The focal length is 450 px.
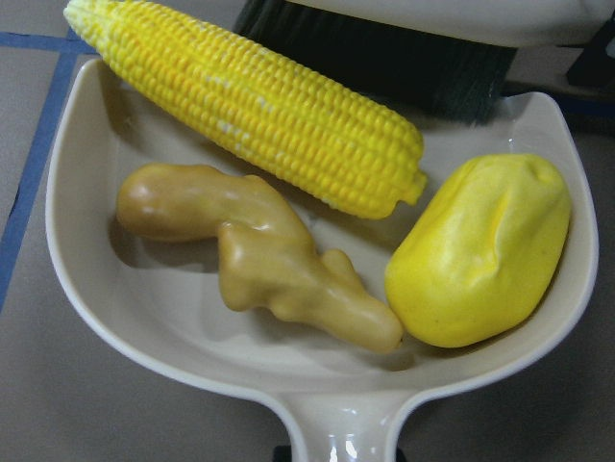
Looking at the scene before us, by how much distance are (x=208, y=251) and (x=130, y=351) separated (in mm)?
66

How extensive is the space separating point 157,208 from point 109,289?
40 millimetres

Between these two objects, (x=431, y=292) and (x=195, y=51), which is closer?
(x=431, y=292)

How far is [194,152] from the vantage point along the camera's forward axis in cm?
22.6

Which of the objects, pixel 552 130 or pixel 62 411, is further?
pixel 552 130

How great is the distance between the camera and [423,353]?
7.62 inches

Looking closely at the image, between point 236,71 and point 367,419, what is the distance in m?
0.144

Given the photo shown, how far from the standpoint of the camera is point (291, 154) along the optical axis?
0.190 m

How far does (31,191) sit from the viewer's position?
0.729 ft

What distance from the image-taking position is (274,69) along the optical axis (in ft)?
0.626

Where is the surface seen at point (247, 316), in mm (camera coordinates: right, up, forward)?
(-27, -37, 201)

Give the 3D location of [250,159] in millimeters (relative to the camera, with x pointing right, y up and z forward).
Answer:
(-26, 33, 199)

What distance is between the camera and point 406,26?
0.199m

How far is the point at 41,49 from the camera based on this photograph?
0.248m

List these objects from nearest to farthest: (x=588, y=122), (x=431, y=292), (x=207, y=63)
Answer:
(x=431, y=292) → (x=207, y=63) → (x=588, y=122)

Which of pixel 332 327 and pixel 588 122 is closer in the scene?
pixel 332 327

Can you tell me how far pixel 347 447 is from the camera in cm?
13.2

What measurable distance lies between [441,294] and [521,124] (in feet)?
0.405

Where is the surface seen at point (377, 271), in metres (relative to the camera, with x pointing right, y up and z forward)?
(0.033, -0.018, 0.213)

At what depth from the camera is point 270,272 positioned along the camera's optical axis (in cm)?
17.1

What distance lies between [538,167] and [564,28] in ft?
0.244

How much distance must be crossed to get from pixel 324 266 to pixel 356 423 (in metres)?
0.062

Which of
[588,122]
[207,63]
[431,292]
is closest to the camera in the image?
[431,292]
